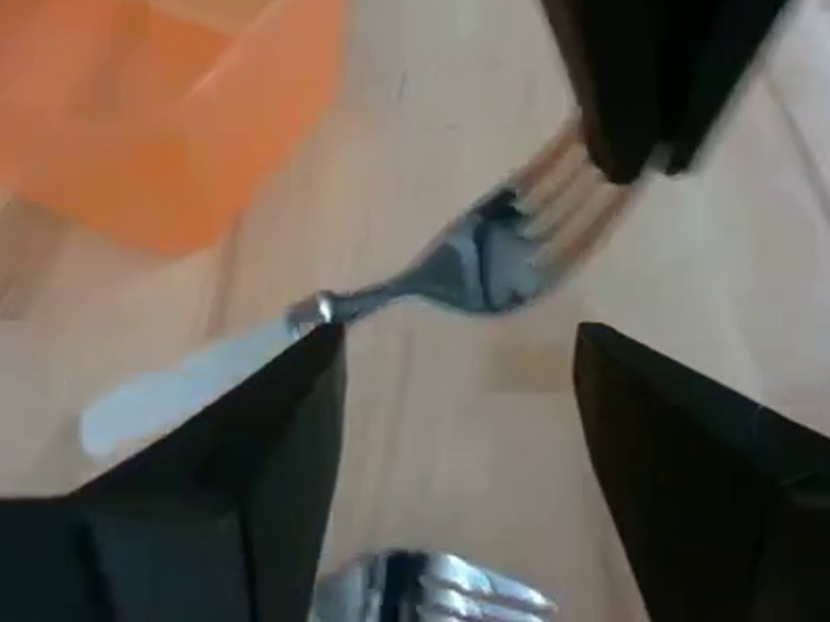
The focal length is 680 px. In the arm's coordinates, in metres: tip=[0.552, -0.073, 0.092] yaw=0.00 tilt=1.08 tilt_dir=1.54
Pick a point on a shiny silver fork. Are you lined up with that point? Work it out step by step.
Shiny silver fork: pixel (506, 250)
Spot straight below the gripper: (441, 532)
Offset right in the picture ≈ 0.005 m
Offset up in the picture ≈ 0.016 m
Picture right, in the arm's axes = (cos(yaw), sin(yaw)) = (cos(0.00), sin(0.00)) = (1.000, 0.000)
Picture up, in the arm's axes = (-sin(yaw), cos(yaw)) = (0.000, 1.000)
Move = offset right × picture right + offset up × picture up = 0.005 × (1.000, 0.000) + 0.016 × (0.000, 1.000) = (0.005, 0.016) m
Goal = tip + move = (0.552, -0.073) + (0.005, 0.016) = (0.557, -0.057) m
Length of the move = √(0.005² + 0.016²) = 0.017 m
Lined up (within 0.02 m)? 0.017 < 0.02, so yes
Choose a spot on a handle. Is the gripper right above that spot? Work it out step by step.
Handle: pixel (159, 396)
Spot straight below the gripper: (441, 532)
Offset right in the picture ≈ -0.079 m
Offset up in the picture ≈ 0.034 m
Picture right, in the arm's axes = (cos(yaw), sin(yaw)) = (cos(0.00), sin(0.00)) = (1.000, 0.000)
Picture up, in the arm's axes = (-sin(yaw), cos(yaw)) = (0.000, 1.000)
Move = offset right × picture right + offset up × picture up = -0.079 × (1.000, 0.000) + 0.034 × (0.000, 1.000) = (-0.079, 0.034) m
Goal = tip + move = (0.552, -0.073) + (-0.079, 0.034) = (0.473, -0.039) m
Length of the move = √((-0.079)² + 0.034²) = 0.086 m
Lined up (within 0.02 m)? 0.086 ≥ 0.02, so no
